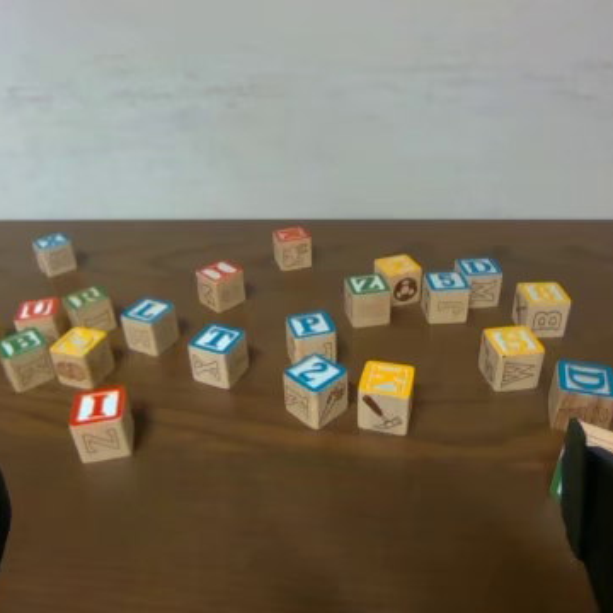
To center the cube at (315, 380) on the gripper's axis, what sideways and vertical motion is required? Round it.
2 centimetres to the right / 11 centimetres down

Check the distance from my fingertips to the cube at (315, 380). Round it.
approximately 24 centimetres

